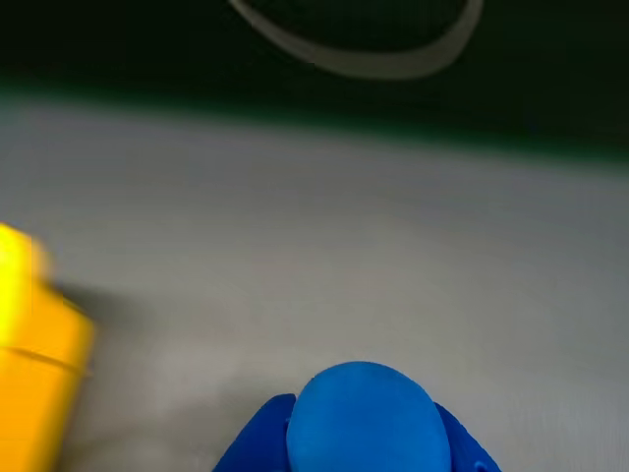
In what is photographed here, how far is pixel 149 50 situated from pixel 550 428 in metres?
0.249

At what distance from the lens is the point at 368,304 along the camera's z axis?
137mm

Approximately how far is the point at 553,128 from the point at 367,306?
143 millimetres

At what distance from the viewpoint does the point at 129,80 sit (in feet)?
0.584

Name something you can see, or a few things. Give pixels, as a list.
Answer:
- ball (362,421)

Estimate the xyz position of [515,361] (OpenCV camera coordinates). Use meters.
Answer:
(0.078, 0.046, 0.131)

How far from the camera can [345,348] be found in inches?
5.12

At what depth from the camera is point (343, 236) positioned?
0.147 m

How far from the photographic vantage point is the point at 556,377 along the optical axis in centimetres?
12.9

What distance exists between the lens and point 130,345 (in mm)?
126

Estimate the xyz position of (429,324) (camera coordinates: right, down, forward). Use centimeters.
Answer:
(4.6, 3.3, 13.6)

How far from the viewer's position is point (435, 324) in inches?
5.34

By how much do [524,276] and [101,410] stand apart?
0.561ft

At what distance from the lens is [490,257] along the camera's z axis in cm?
14.9
